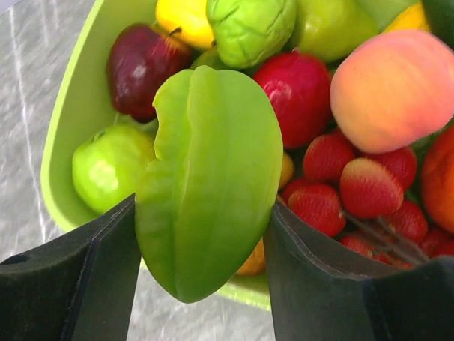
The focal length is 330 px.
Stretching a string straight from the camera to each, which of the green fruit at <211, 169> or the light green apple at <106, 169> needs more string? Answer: The light green apple.
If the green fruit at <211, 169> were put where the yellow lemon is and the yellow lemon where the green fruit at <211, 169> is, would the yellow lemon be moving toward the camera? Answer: Yes.
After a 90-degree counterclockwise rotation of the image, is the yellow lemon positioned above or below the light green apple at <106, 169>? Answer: Above.
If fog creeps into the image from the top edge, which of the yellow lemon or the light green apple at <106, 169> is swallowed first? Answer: The yellow lemon.
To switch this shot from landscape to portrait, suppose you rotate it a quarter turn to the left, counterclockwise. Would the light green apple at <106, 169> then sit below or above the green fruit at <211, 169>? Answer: Below.
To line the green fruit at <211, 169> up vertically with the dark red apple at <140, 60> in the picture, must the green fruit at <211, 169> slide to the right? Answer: No.
